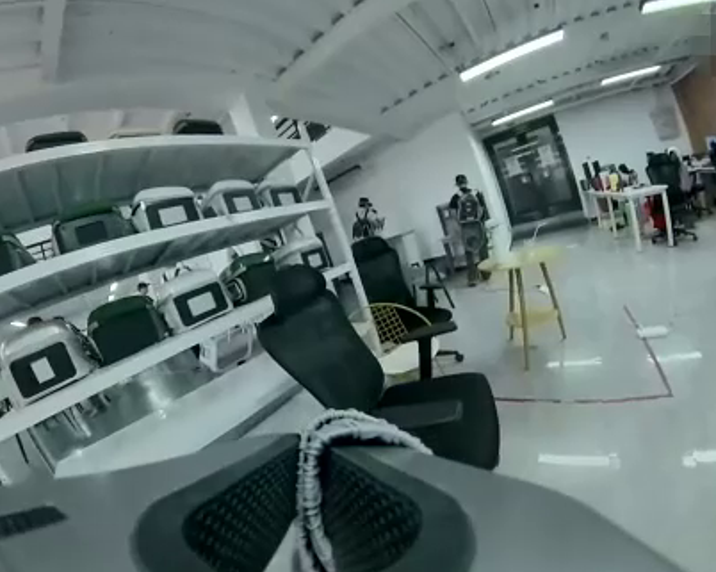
Question: 1 foot — is the surface at x=166, y=334 closer than that to the camera? Yes or no?
Answer: No.

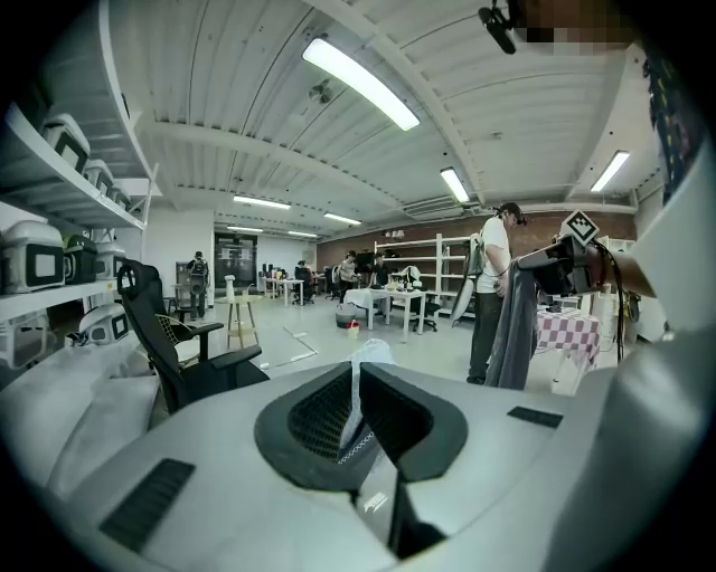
Question: 6.4 feet — is the surface at x=424, y=248 closer than that to the camera? Yes or no?
Answer: No.

